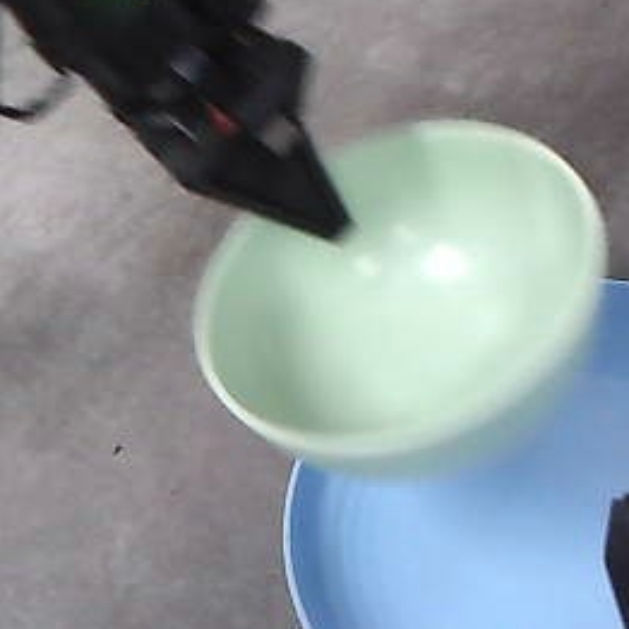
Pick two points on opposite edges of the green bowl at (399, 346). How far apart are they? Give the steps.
Actual span ≈ 13.3 cm
Opposite edges: (242, 419), (587, 187)
Span in pixels = √((587 - 242)² + (419 - 187)²) = 416 px
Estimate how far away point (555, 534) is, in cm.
39.5
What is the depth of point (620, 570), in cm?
11.9
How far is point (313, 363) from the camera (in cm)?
40.0
